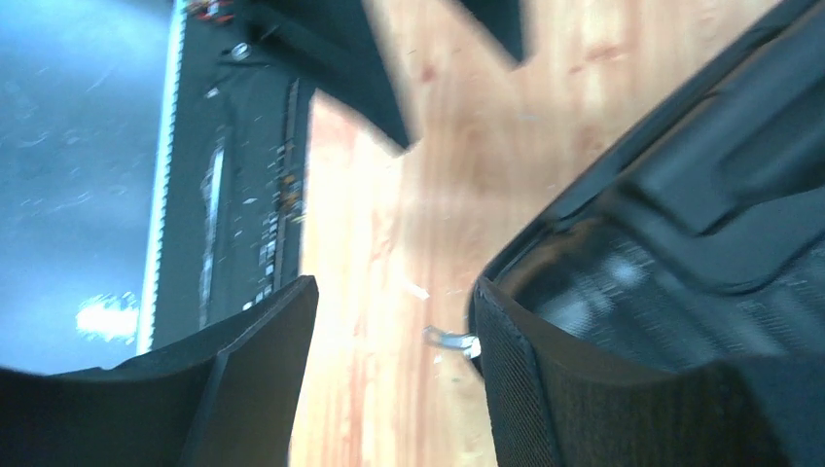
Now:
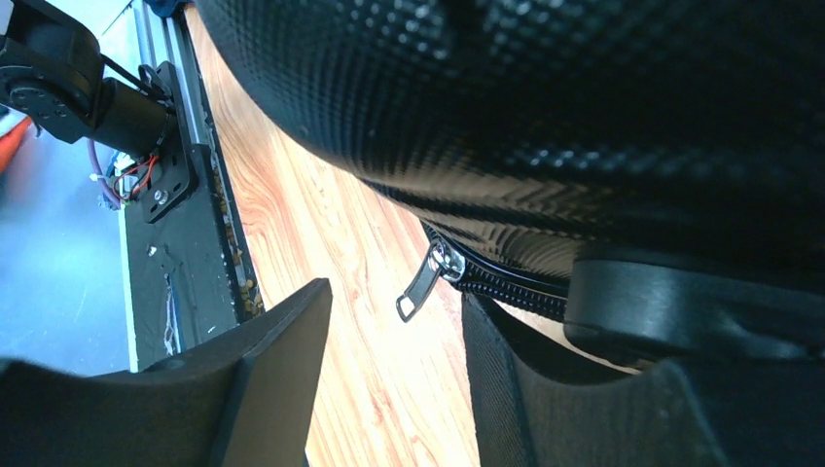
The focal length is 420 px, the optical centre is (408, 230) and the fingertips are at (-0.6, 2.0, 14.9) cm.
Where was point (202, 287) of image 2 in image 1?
[252, 162]
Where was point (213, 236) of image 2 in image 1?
[276, 125]
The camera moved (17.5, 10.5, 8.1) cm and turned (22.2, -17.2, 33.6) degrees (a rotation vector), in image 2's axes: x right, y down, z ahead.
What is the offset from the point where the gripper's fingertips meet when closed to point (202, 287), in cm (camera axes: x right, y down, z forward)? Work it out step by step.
In image 1: (252, 162)
Lens distortion: small
With the camera's turn undone = (252, 162) rotated by (-22.2, 17.2, -33.6) degrees = (411, 379)
Shift in x = 411 - 202 = 209 px
Pixels from centre = 411 - 408 = 3 px
Depth = (focal length × move right - pixels from centre × move ahead) / shift = (420 × 17.5 - 3 × 8.1) / 209 = (7350 - 24.3) / 209 = 7325.7 / 209 = 35.1 cm
Right of the camera = (x - centre x) × depth / focal length = (202 - 408) × 35.1 / 420 = -17.2 cm
Down from the camera = (y - centre y) × depth / focal length = (287 - 230) × 35.1 / 420 = 4.8 cm
Offset = (right, down, depth) - fingertips = (-17.2, 4.8, 35.1) - (-0.6, 2.0, 14.9) = (-16.6, 2.8, 20.2) cm
Would closing now pinch that exact spot? no
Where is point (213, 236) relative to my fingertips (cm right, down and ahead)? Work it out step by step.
In image 1: (276, 125)
Lens distortion: small
With the camera's turn undone = (276, 125) rotated by (-22.2, 17.2, -33.6) degrees = (413, 334)
Shift in x = 413 - 213 = 200 px
Pixels from centre = 413 - 408 = 5 px
Depth = (focal length × move right - pixels from centre × move ahead) / shift = (420 × 17.5 - 5 × 8.1) / 200 = (7350 - 40.5) / 200 = 7309.5 / 200 = 36.5 cm
Right of the camera ≈ -17.1 cm
Down from the camera ≈ 0.5 cm
Offset = (right, down, depth) - fingertips = (-17.1, 0.5, 36.5) - (-0.6, 2.0, 14.9) = (-16.5, -1.5, 21.6) cm
Would closing now pinch that exact spot? no
